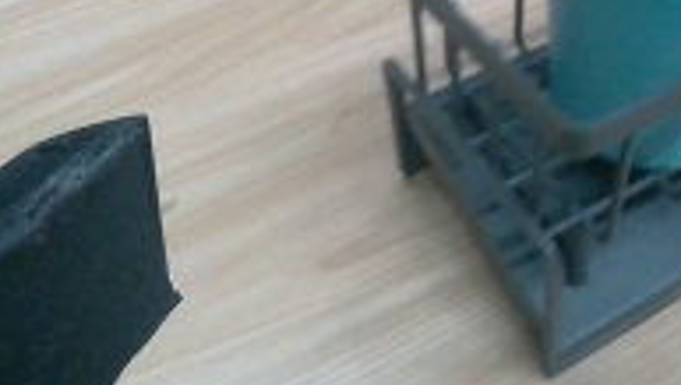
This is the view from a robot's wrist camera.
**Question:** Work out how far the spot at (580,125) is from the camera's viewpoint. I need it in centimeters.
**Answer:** Approx. 15.1 cm.

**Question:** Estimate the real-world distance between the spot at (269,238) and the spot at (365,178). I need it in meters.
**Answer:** Approx. 0.041 m.

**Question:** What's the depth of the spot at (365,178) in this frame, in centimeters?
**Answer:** Approx. 28.6 cm.

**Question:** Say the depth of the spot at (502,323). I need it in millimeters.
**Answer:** Approx. 240 mm.

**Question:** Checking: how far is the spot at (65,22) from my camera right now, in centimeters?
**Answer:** Approx. 37.2 cm.

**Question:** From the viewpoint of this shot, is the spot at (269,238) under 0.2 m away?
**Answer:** No.

